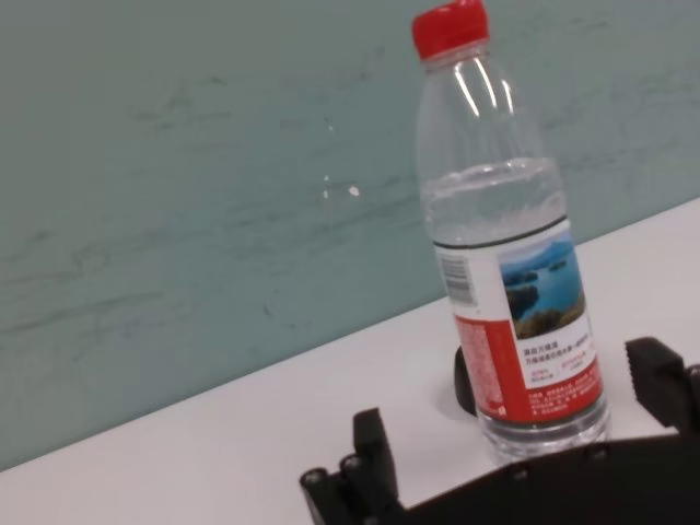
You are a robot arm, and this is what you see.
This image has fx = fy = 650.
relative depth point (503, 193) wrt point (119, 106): -22 cm
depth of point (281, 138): 55 cm
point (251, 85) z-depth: 53 cm
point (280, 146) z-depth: 55 cm
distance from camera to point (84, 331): 52 cm
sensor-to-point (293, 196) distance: 56 cm
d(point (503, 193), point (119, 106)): 34 cm
